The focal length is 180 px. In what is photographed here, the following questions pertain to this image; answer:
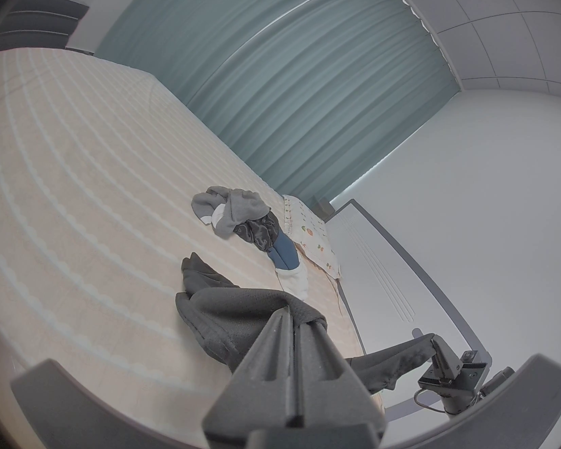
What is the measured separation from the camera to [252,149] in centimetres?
156.9

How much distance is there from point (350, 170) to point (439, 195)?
0.968 m

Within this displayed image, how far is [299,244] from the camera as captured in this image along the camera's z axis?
91.0 cm

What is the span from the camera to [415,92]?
1230 millimetres

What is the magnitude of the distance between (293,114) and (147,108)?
118.0 centimetres

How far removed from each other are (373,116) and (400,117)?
1.099 ft

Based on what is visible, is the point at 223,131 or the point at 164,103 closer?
the point at 164,103

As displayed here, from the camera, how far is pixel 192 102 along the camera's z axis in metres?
1.323

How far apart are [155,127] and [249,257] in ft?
2.167

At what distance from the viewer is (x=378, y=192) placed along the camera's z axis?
132.7cm

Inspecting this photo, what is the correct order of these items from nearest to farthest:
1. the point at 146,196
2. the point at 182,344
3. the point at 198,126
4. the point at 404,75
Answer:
the point at 182,344 → the point at 146,196 → the point at 198,126 → the point at 404,75

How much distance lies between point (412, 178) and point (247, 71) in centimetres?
164.6

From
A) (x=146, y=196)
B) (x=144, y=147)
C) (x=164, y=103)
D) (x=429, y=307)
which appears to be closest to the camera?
(x=146, y=196)

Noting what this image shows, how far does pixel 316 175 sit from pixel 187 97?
57.38 inches

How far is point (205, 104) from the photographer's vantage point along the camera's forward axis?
1345mm

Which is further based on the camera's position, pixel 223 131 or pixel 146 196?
pixel 223 131

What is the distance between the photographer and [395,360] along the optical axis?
15.7 cm

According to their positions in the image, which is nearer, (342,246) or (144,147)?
(144,147)

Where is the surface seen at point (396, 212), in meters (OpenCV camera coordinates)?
(0.783, -0.079, 1.042)

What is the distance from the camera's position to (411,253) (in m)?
0.778

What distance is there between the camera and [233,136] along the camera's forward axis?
1503 mm

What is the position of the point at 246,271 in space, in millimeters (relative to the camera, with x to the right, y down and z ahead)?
(-102, 140, 511)

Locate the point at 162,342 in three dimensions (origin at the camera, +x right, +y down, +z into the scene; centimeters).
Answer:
(-19.4, 18.9, 22.2)
